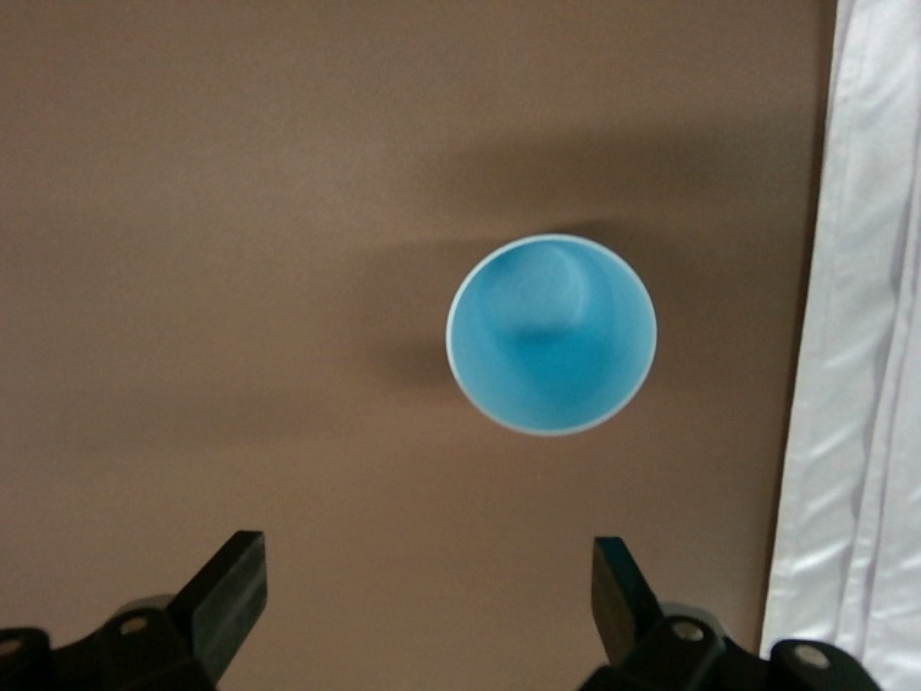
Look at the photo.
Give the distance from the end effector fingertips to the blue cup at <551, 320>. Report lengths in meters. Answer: Roughly 0.157 metres.
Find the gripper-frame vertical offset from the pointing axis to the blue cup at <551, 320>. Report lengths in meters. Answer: 0.067 metres up.
